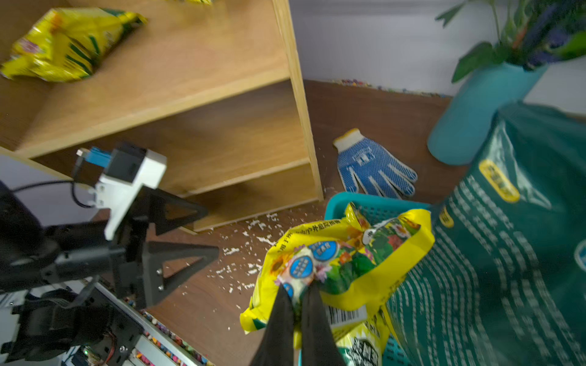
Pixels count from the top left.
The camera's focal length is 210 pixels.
Tell me the distance from the viewpoint to the point at (121, 116). Answer in millimetres.
210 mm
Which of these is closer to the viewer: the point at (315, 252) or the point at (213, 345)?
The point at (315, 252)
I'd like the distance from the camera to the point at (177, 201). Answer in millimetres.
299 mm
How far apart, point to point, are the point at (121, 116) and the point at (468, 252)? Answer in millimetres.
341 mm
